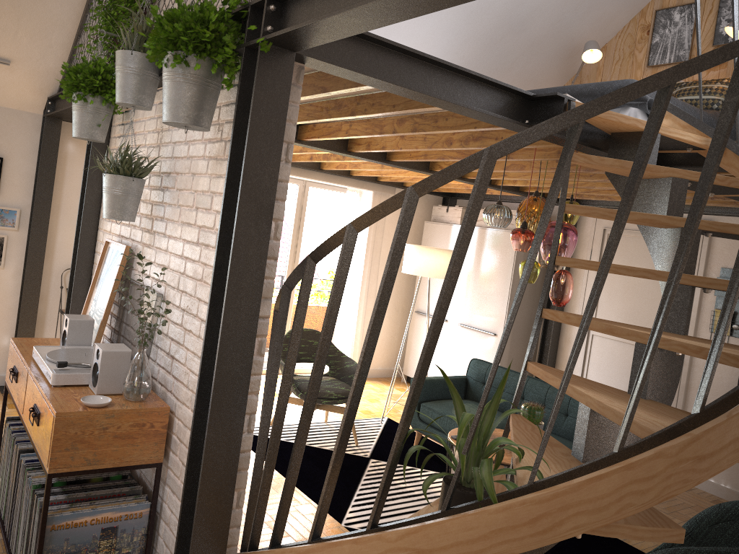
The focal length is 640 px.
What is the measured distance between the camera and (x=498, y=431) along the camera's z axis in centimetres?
418

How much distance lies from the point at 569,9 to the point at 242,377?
17.4 feet

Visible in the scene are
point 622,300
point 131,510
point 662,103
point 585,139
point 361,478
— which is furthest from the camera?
point 622,300

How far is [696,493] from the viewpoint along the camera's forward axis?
5.35 meters

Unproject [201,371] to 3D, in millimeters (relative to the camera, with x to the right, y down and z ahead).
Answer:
(-585, 423, 2228)

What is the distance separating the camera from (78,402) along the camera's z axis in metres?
2.50

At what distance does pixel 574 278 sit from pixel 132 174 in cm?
503

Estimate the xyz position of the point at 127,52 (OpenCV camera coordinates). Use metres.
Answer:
(-1.07, -0.87, 2.83)

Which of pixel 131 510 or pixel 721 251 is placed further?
pixel 721 251

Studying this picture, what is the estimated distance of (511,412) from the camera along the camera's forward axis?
78.0 inches

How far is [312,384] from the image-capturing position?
213 cm

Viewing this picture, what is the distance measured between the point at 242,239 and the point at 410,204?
0.60 metres

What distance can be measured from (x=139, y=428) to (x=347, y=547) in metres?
1.08

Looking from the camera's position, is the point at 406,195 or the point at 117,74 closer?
the point at 406,195

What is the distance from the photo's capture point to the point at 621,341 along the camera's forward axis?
6198 millimetres

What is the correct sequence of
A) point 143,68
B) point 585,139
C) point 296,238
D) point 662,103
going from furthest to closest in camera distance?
1. point 296,238
2. point 585,139
3. point 143,68
4. point 662,103

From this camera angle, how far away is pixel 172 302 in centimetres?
278

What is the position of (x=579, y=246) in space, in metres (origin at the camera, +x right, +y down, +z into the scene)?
(2.20, -0.04, 6.70)

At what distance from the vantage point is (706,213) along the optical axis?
217 inches

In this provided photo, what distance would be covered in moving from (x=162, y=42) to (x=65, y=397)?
56.1 inches

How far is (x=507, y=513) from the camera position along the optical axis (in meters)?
1.70

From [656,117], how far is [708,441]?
0.88 metres

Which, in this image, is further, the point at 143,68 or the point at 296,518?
the point at 296,518
